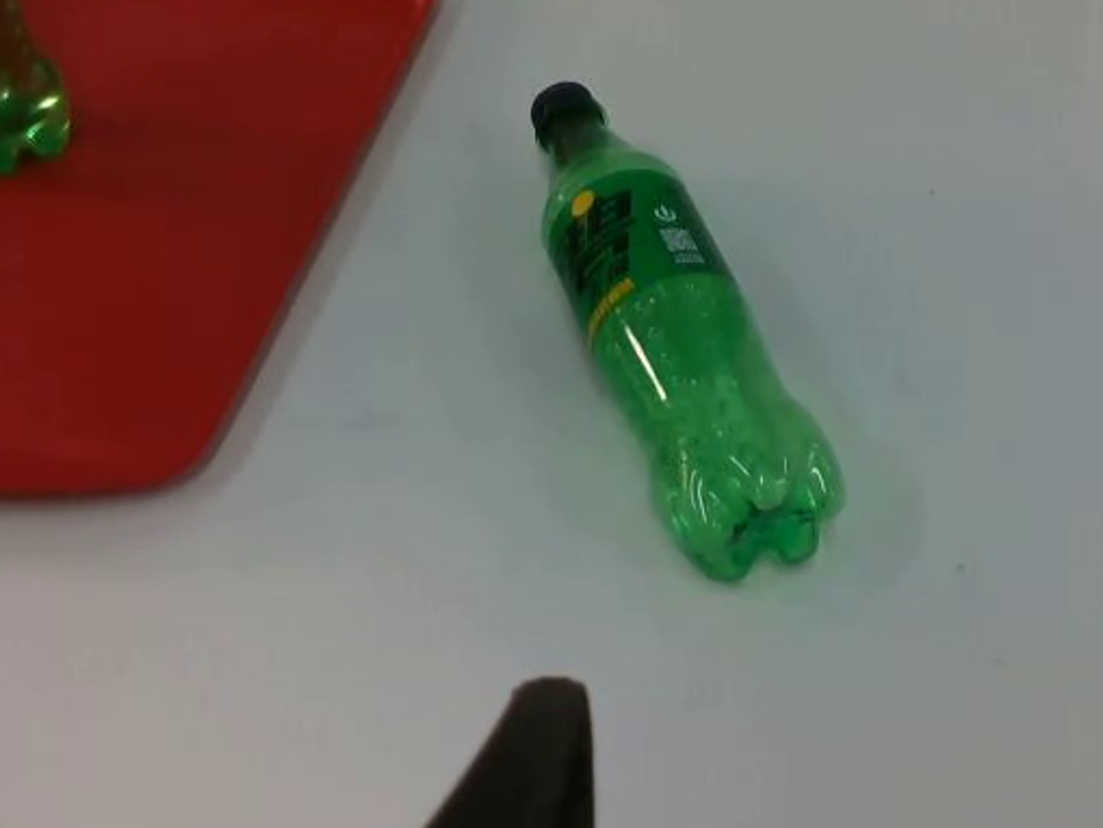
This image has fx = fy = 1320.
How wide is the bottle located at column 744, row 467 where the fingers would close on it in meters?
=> Approximately 0.057 m
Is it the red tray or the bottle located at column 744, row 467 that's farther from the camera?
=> The red tray
